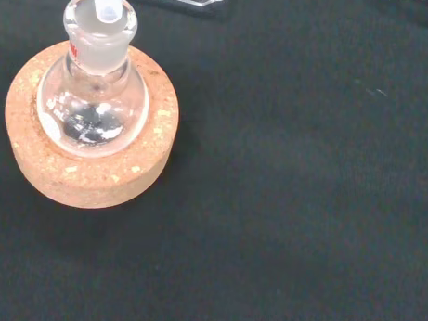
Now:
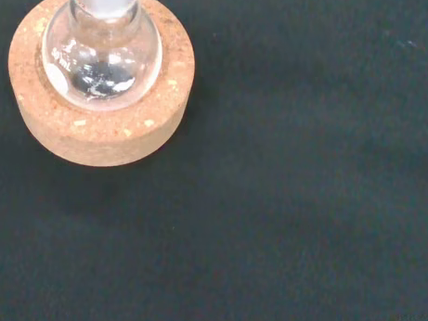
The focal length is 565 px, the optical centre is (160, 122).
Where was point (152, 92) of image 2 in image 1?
[139, 139]
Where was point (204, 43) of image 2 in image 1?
[188, 90]
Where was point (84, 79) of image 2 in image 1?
[76, 127]
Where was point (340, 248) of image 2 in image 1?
[313, 286]
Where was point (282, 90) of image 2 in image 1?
[260, 135]
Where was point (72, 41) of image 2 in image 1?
[66, 93]
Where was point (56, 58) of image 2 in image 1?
[50, 108]
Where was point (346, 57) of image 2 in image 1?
[319, 104]
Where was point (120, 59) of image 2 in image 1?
[109, 109]
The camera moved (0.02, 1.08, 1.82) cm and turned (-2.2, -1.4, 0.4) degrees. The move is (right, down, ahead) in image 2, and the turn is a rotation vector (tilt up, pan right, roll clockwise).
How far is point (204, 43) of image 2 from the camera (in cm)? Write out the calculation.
Match in image 1: (188, 90)
Lens distortion: small
Without the rotation = (188, 90) rotated by (2.2, 1.4, -0.4) degrees = (202, 68)
Shift in y = 68 - 43 = 25 px
Pixels from centre = 68 - 122 = -54 px
Depth = (focal length * move down - pixels from centre * move ahead) / shift = (565 * 1.08 - (-54) * 1.82) / 25 = (610.2 - (-98.28)) / 25 = 708.48 / 25 = 28.3 cm
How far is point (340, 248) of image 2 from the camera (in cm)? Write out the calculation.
Match in image 1: (313, 286)
Lens distortion: small
Without the rotation = (313, 286) rotated by (2.2, 1.4, -0.4) degrees = (327, 263)
Shift in y = 263 - 248 = 15 px
Pixels from centre = 263 - 122 = 141 px
Depth = (focal length * move down - pixels from centre * move ahead) / shift = (565 * 1.08 - 141 * 1.82) / 15 = (610.2 - 256.62) / 15 = 353.58 / 15 = 23.6 cm
